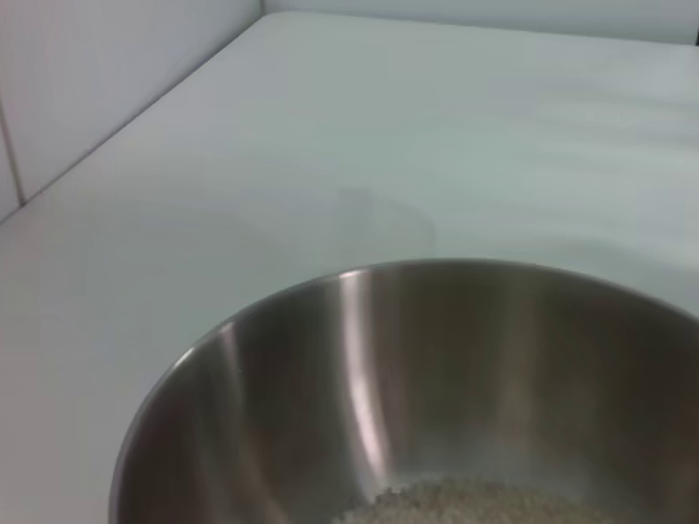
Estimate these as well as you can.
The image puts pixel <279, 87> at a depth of 77.1 cm.
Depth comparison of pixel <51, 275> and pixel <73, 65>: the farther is pixel <73, 65>.
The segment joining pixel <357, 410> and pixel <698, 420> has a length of 12.9 cm.
